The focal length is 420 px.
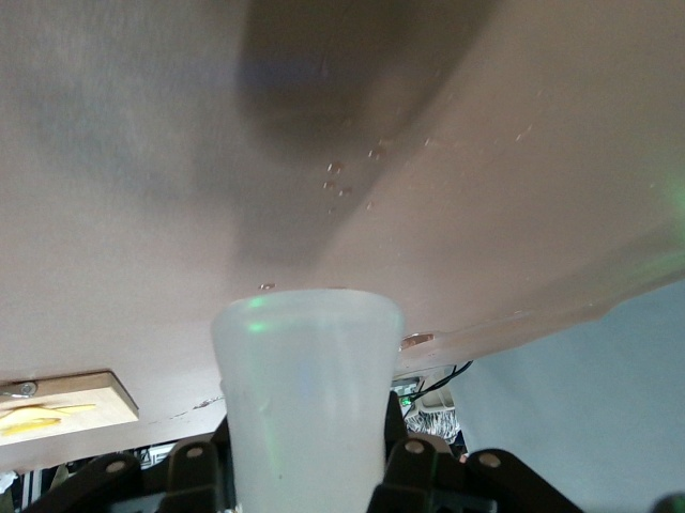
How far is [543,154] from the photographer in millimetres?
206

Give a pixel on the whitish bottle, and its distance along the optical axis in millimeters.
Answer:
[308,395], 118 millimeters

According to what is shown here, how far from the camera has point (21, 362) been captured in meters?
0.337

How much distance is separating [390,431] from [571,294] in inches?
20.74

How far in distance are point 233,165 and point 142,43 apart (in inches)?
2.30

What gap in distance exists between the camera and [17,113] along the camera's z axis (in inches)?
4.77

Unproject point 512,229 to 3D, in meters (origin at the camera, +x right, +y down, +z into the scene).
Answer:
(0.118, -0.021, 0.291)

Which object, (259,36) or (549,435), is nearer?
(259,36)

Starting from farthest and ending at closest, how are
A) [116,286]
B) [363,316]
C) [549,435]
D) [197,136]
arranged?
1. [549,435]
2. [116,286]
3. [197,136]
4. [363,316]

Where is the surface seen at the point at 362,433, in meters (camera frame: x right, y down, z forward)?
(0.005, 0.050, 0.118)

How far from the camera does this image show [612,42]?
0.146 m

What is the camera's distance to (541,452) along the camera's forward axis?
1641 mm

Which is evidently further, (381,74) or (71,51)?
(381,74)

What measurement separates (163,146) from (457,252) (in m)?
0.226

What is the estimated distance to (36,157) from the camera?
0.139 meters

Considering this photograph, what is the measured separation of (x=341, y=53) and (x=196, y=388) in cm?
61.6

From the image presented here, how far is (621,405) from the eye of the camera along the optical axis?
1.347 meters

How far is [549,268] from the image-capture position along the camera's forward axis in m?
0.414
